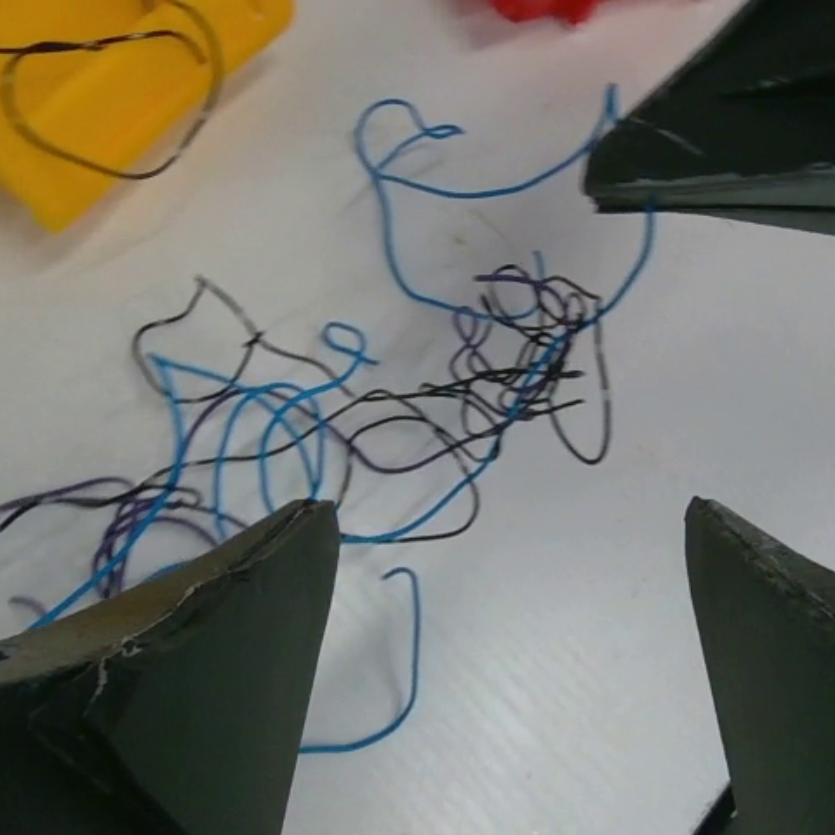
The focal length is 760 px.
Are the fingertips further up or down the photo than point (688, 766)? The fingertips are further up in the photo.
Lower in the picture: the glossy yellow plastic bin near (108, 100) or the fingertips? In the picture, the fingertips appear lower than the glossy yellow plastic bin near (108, 100).
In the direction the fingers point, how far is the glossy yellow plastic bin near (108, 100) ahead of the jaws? The glossy yellow plastic bin near (108, 100) is 5.1 in ahead.
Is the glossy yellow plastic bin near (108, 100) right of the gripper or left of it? I'd say left.
